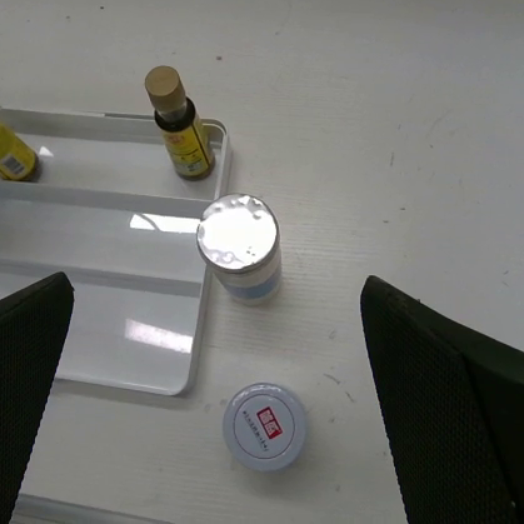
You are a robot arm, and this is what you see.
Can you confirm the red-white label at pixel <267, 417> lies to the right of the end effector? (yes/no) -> yes
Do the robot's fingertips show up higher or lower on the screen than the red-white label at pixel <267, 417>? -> higher
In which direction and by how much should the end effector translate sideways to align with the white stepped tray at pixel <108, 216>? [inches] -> left 5.1 in
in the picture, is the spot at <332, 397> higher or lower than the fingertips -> lower
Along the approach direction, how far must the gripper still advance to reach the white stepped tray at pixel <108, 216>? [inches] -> approx. 10.1 in
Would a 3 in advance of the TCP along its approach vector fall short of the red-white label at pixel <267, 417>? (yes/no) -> no
